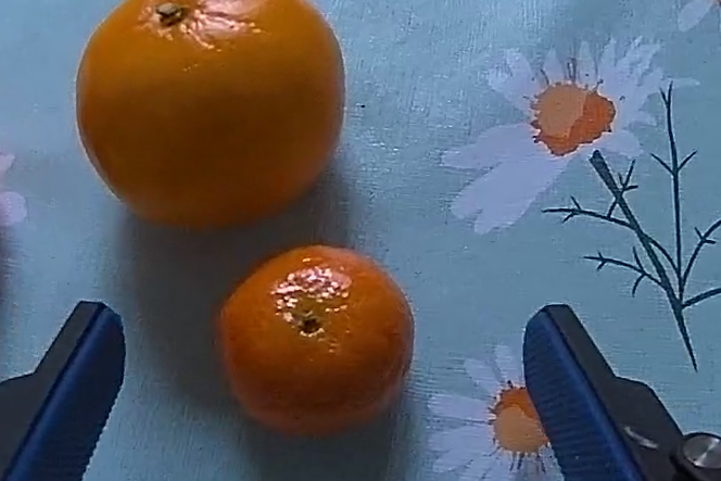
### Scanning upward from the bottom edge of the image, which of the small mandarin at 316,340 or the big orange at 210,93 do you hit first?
The small mandarin

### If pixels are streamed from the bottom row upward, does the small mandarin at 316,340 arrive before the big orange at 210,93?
Yes

